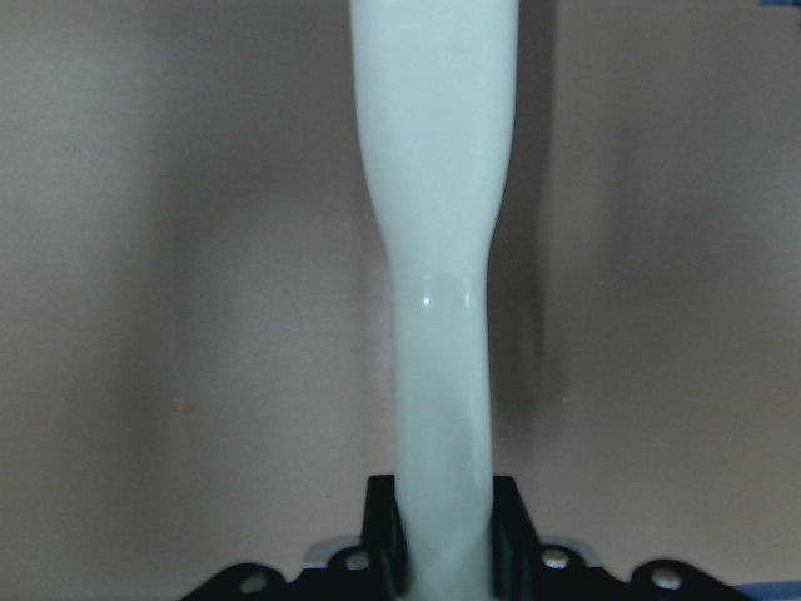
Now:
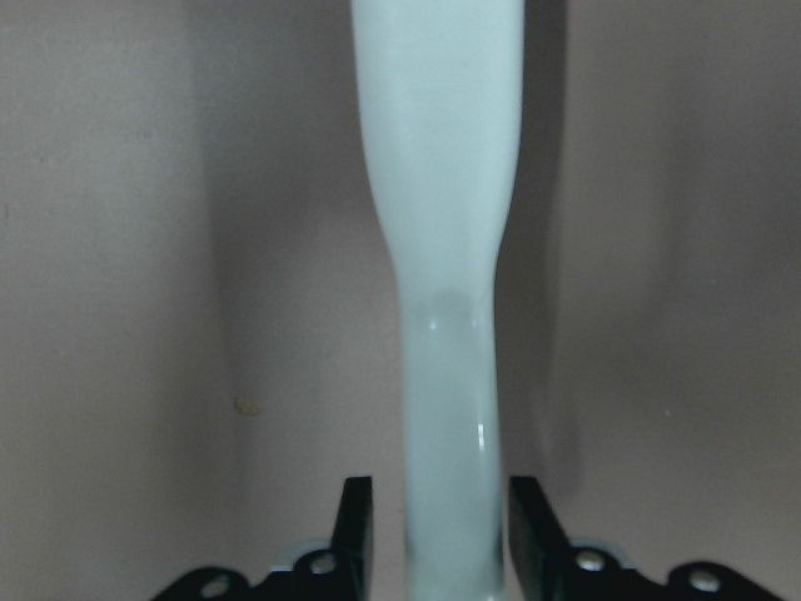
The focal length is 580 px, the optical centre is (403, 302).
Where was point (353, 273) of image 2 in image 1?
[278, 279]
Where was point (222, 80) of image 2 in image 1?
[148, 100]
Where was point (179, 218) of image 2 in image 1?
[110, 229]
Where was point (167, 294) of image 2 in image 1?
[100, 301]
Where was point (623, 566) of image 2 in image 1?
on the gripper
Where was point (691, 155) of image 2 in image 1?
[578, 172]
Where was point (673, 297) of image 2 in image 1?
[566, 297]
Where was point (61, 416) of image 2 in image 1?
out of view
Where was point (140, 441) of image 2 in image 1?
[78, 440]
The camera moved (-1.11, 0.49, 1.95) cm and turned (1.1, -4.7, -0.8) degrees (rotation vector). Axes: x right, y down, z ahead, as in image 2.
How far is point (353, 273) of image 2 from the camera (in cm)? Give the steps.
Match in image 1: (278, 279)
Lens distortion: small
Corrected for the turn = (278, 279) rotated by (-1.1, 4.7, 0.8) degrees = (327, 289)
Disparity in x = 327 - 353 = -26 px
Pixels from centre = 327 - 403 = -76 px
Depth = (focal length * move right - pixels from centre * move ahead) / disparity = (580 * (-1.11) - (-76) * 1.95) / (-26) = (-643.8 - (-148.2)) / (-26) = -495.6 / (-26) = 19.1 cm
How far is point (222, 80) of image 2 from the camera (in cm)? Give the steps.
Match in image 1: (148, 100)
Lens distortion: small
Corrected for the turn = (148, 100) rotated by (-1.1, 4.7, 0.8) degrees = (207, 115)
Disparity in y = 115 - 80 = 35 px
Pixels from centre = 115 - 302 = -187 px
Depth = (focal length * move down - pixels from centre * move ahead) / disparity = (580 * 0.49 - (-187) * 1.95) / 35 = (284.2 - (-364.65)) / 35 = 648.85 / 35 = 18.5 cm
